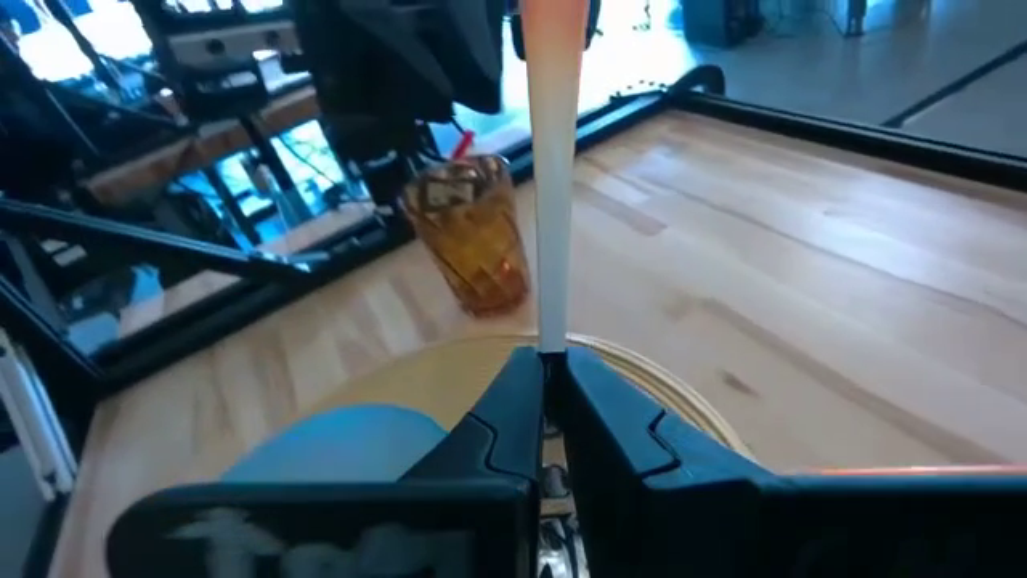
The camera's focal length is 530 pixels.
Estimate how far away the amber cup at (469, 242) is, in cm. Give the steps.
True span ≈ 13.0 cm
Edge pixels: (449, 161), (488, 315)
Apparent span = √((488 - 449)² + (315 - 161)²) = 159 px
Depth = focal length × true span / apparent span = 530 × 13.0 / 159 = 43.3 cm
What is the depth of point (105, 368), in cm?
51.4
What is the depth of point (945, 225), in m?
0.374
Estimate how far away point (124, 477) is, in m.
0.408
